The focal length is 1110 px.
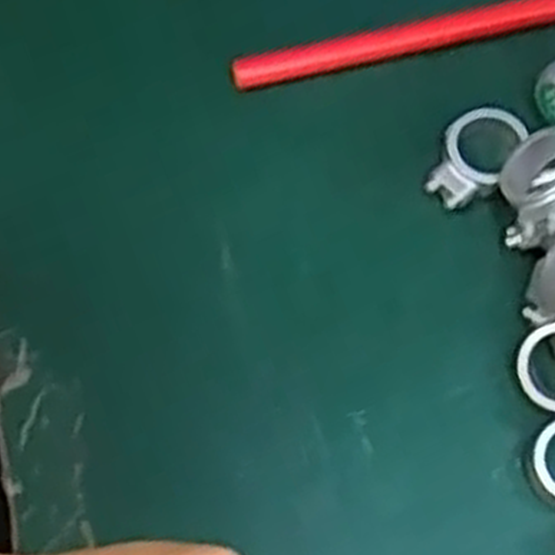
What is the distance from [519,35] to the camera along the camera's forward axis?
359 millimetres

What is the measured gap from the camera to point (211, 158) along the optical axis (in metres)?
0.352

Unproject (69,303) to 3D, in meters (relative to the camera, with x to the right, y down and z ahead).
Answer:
(-0.062, 0.008, 0.331)

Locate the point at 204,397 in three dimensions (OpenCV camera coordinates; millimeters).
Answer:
(-21, 35, 320)

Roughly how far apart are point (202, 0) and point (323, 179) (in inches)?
3.00

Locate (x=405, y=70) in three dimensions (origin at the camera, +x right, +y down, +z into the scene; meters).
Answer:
(0.040, -0.065, 0.357)

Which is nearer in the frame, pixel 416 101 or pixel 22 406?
pixel 22 406

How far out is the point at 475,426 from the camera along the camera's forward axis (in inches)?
12.35

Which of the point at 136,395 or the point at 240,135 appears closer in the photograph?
the point at 136,395

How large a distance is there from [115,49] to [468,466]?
6.85 inches

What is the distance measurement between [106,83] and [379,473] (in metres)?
0.152

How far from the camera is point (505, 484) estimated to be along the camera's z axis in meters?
0.305

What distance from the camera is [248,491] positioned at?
1.001 feet

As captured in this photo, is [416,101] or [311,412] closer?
[311,412]

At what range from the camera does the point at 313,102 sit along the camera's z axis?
35.6 cm

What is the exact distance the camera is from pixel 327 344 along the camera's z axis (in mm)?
327

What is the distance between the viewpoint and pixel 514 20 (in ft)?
1.179

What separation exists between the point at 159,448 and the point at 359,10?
0.524 feet

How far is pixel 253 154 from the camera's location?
1.155ft

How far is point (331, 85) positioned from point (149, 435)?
126mm

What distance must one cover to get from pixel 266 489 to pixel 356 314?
0.199ft
